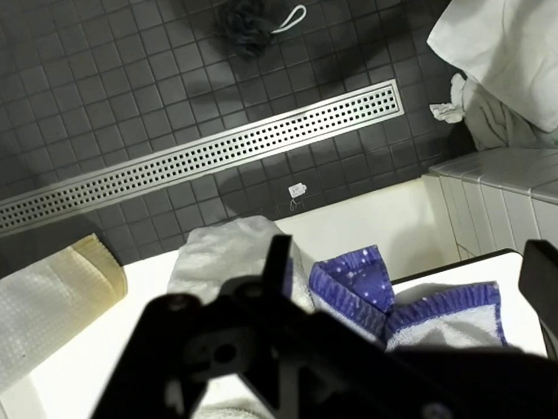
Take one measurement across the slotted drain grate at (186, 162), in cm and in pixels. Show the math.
Real span ≈ 7.5 cm
Edge pixels: (181, 145), (192, 179)
Apparent span = √((192 − 181)² + (179 − 145)²) = 36 px
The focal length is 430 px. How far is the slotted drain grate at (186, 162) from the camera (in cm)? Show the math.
Depth = focal length × real span / apparent span = 430 × 7.5 / 36 = 89.6 cm
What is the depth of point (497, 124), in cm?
83.1
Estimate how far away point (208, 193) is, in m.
0.921
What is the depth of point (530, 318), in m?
0.400
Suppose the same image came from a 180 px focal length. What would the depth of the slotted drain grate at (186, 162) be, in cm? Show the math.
Depth = focal length × real span / apparent span = 180 × 7.5 / 36 = 37.5 cm
